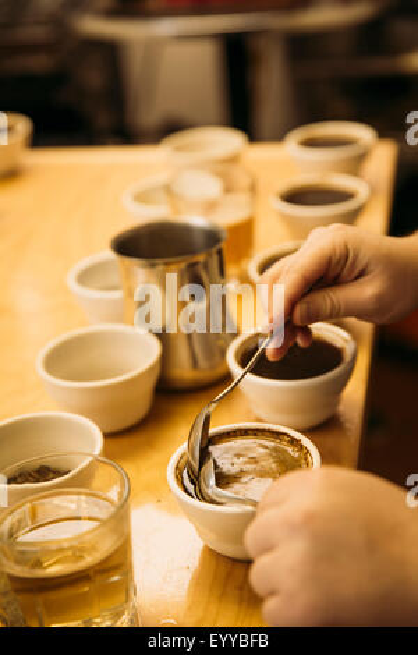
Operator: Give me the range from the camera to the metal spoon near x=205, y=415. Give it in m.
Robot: 0.782 meters
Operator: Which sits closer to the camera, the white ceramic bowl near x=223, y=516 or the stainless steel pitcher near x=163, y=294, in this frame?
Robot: the white ceramic bowl
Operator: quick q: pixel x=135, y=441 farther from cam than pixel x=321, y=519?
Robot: yes
